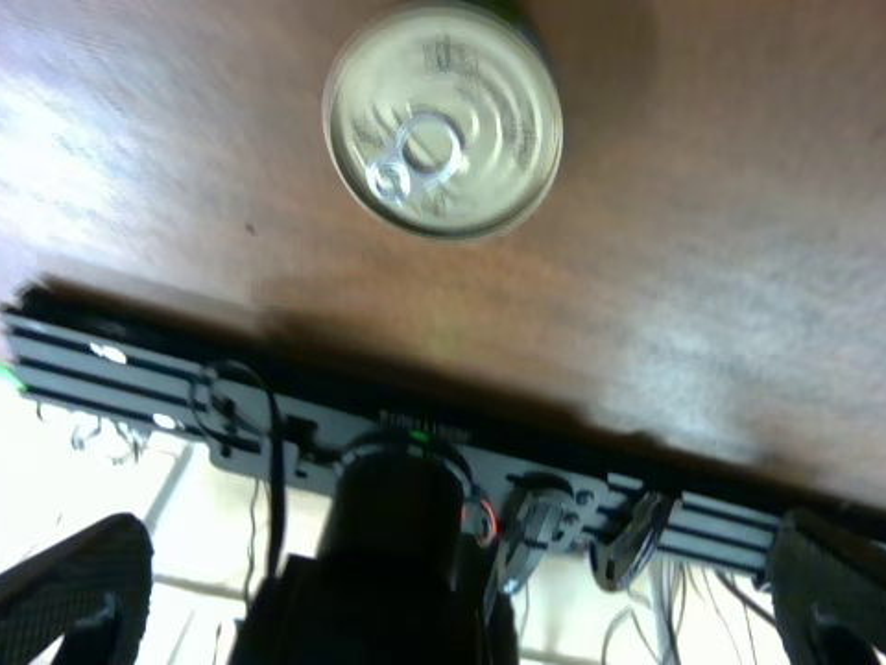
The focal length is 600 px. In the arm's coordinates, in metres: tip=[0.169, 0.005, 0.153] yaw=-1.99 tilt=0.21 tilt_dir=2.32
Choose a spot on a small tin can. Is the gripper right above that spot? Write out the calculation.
Small tin can: at (440, 93)
Going straight down, the gripper lands at: (512, 196)
Error right in the image ≈ -0.023 m
Error up in the image ≈ 0.034 m
Image right, in the arm's axes = (cos(yaw), sin(yaw)) = (cos(-1.99), sin(-1.99)) = (-0.407, -0.913)
Image up, in the arm's axes = (-sin(yaw), cos(yaw)) = (0.913, -0.407)
Move = error right × image right + error up × image up = -0.023 × (-0.407, -0.913) + 0.034 × (0.913, -0.407) = (0.040, 0.007) m
New position = tip + move = (0.169, 0.005) + (0.040, 0.007) = (0.209, 0.012) m
Length of the move = √(0.040² + 0.007²) = 0.041 m
Lined up (within 0.02 m)? 0.041 ≥ 0.02, so no
